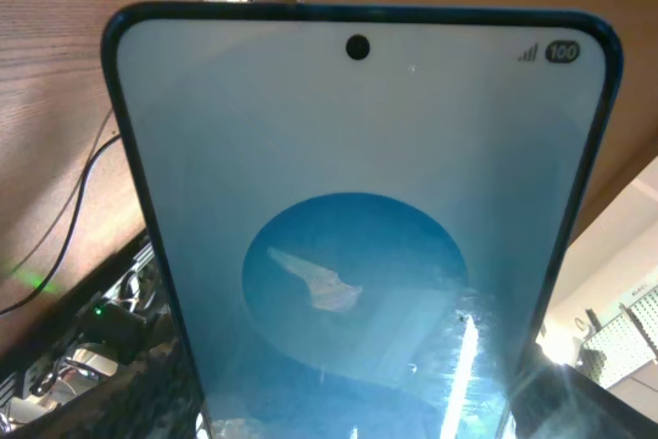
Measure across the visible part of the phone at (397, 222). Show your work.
Physical size ≈ 7.7 cm
Edges: (145, 218), (571, 226)
Size in pixels = sqrt((571 - 145)^2 + (226 - 218)^2) = 426 px
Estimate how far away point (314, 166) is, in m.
0.07
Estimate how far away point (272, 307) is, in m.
0.08
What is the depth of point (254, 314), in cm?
8.0
